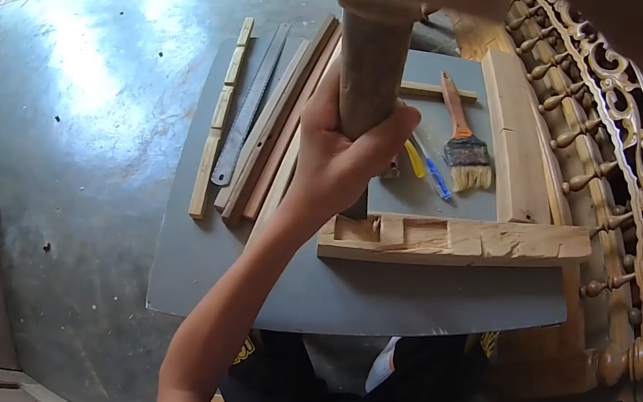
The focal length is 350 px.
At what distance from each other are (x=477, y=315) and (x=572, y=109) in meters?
0.67

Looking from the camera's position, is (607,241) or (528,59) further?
(528,59)

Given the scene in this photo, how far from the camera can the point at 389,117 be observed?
0.18 metres

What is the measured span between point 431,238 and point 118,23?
1.70 metres

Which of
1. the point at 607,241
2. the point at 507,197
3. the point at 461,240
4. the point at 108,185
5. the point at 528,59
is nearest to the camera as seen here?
the point at 461,240

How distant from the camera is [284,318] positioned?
11.87 inches

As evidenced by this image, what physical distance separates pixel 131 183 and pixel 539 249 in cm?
97.4

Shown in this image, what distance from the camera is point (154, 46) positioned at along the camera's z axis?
1.17 metres

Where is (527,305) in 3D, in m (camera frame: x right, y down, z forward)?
(0.226, 0.118, 0.319)

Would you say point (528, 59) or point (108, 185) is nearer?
point (528, 59)

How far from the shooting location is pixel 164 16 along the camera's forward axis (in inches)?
50.19

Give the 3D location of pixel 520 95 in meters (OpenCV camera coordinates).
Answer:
(0.278, -0.143, 0.406)

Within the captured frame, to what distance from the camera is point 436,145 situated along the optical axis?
1.319ft

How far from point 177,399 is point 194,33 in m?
1.34

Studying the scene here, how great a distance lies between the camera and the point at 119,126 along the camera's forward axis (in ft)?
3.22

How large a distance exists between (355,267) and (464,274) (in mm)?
119

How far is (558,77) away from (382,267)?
2.594ft

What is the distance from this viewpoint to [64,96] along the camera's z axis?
1.02 metres

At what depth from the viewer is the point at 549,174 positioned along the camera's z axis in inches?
23.71

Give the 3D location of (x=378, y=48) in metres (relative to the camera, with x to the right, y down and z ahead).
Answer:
(0.026, -0.068, 0.143)

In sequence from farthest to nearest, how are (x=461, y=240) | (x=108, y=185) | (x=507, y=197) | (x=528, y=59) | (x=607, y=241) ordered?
(x=108, y=185) → (x=528, y=59) → (x=607, y=241) → (x=507, y=197) → (x=461, y=240)

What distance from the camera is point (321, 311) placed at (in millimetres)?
309
